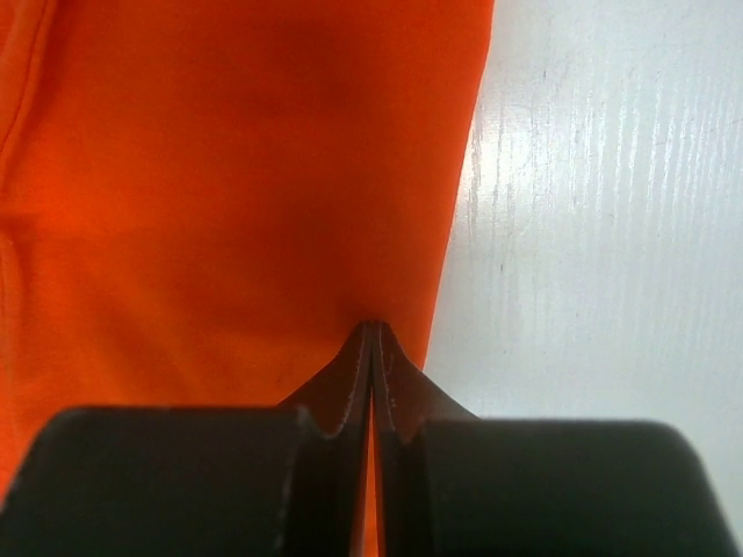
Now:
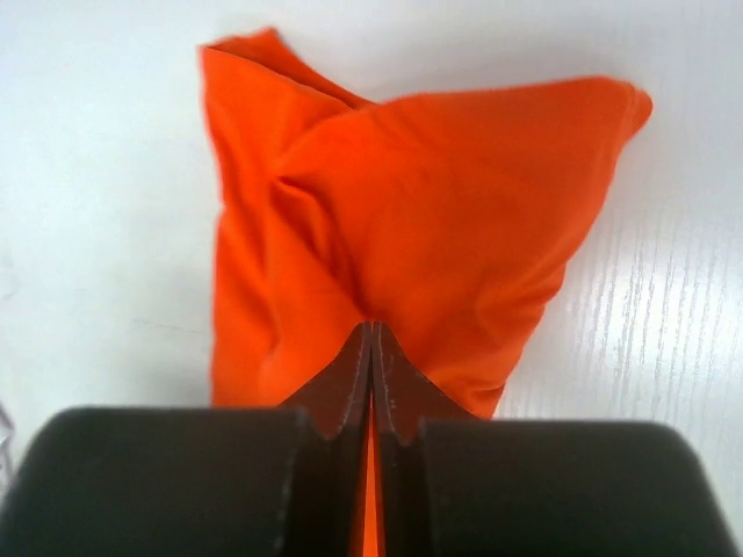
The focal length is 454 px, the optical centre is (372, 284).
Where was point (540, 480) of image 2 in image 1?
on the gripper
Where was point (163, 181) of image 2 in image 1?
out of view
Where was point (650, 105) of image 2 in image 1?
out of view
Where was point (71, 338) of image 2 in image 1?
out of view
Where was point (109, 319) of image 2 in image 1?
out of view
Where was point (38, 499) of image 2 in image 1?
on the gripper
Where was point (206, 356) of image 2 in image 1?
out of view
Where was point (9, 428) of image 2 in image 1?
out of view
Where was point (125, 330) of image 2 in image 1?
out of view
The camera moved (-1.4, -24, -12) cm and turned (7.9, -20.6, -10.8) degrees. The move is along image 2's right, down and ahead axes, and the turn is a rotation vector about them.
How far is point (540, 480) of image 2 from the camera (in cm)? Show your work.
Match in image 1: it moves with the camera, so can't triangulate
Estimated depth ~ 3.0 cm
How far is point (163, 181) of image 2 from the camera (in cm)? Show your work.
Match in image 1: out of view, so can't triangulate
Estimated depth ~ 28.9 cm
